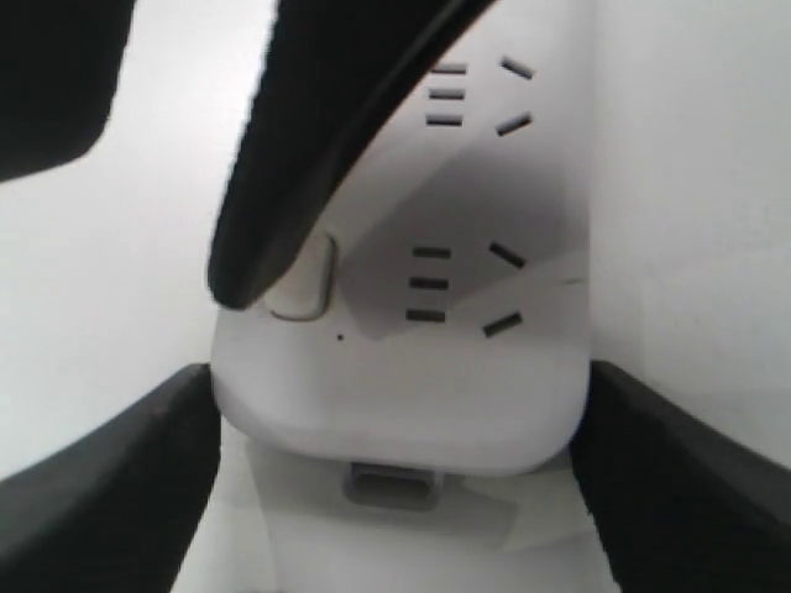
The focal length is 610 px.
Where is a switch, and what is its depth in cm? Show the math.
Pixel: (298, 297)
Edge pixels: (282, 318), (334, 252)
Span in the image = sqrt((334 - 282)^2 + (318 - 252)^2) = 84 px
Actual span ≈ 1.6 cm
Distance = focal length * actual span / span in the image = 610 * 1.6 / 84 = 11.6 cm
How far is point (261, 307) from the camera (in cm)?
11.7
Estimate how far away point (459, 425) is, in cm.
10.5
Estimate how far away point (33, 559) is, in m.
0.07
